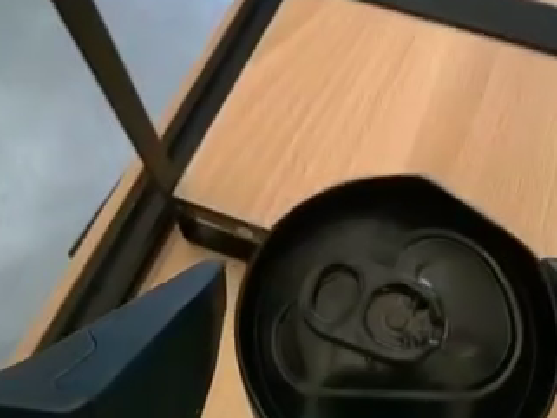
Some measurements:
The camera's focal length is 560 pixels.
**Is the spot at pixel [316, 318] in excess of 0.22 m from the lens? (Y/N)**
N.

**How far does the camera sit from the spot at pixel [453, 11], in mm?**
92 mm.

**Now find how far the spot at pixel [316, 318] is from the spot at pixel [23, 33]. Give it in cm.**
156.3 cm.

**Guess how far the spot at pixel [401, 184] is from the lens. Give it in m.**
0.103 m.

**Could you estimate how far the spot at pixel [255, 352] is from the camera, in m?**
0.096 m.

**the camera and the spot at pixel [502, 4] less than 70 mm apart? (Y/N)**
N.

